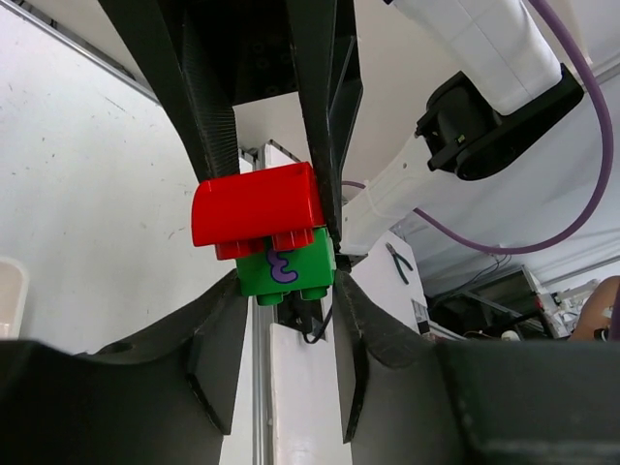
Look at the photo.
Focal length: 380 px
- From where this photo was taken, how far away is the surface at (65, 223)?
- 41 centimetres
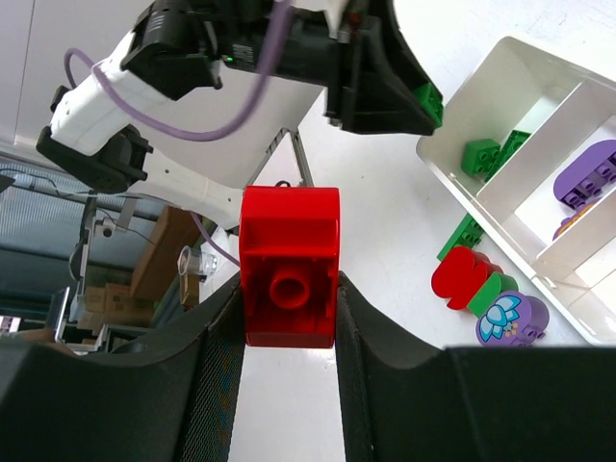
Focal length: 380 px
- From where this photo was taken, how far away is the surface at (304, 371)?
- 65 centimetres
